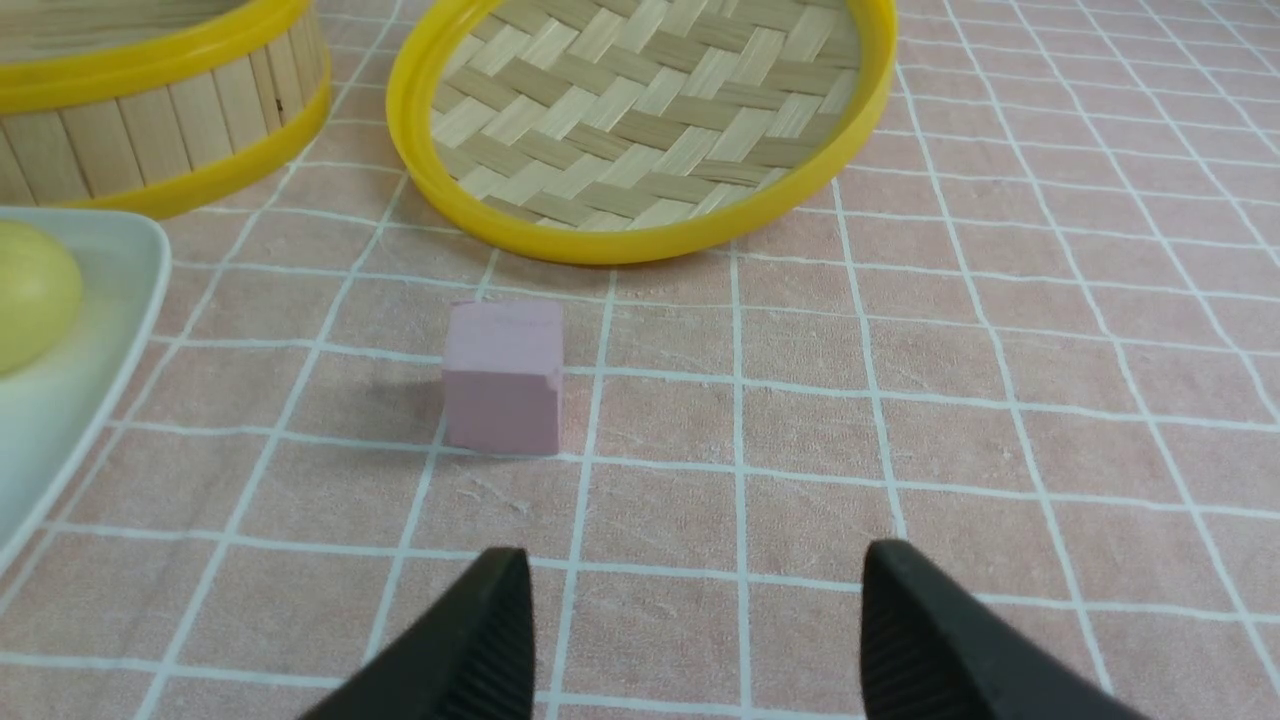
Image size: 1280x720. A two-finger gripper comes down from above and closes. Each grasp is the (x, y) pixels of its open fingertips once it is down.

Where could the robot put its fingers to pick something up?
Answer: [[421, 393], [597, 398]]

